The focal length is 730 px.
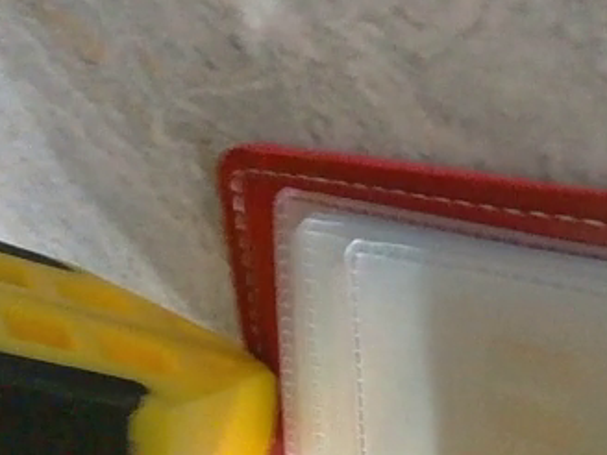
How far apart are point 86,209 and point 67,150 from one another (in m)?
0.011

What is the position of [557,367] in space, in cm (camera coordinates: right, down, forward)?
(2.8, 1.5, 7.5)

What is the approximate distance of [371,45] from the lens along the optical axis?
0.088 metres

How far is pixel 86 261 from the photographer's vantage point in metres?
0.143

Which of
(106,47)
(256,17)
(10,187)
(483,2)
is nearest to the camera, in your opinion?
(483,2)

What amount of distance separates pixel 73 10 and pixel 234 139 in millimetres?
38

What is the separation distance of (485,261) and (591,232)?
0.040 ft

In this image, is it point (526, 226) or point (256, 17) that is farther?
point (256, 17)

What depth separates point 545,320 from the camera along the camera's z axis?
75mm

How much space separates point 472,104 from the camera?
81mm

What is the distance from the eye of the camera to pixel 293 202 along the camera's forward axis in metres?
0.100

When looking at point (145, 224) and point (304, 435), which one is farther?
point (145, 224)

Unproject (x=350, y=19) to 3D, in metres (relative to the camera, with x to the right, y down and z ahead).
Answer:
(0.006, -0.025, 0.089)

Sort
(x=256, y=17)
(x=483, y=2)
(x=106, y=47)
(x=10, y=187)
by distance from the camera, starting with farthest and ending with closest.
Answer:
(x=10, y=187)
(x=106, y=47)
(x=256, y=17)
(x=483, y=2)

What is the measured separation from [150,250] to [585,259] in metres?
0.078

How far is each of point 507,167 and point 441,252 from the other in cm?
1.2

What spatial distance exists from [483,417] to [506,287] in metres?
0.017

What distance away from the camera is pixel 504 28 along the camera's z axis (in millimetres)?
76

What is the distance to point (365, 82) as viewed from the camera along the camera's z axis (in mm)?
90

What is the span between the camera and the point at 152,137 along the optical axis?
0.119m

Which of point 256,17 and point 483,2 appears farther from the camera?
point 256,17

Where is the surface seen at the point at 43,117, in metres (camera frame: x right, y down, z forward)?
(-0.047, -0.020, 0.138)

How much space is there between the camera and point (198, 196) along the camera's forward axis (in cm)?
11.6
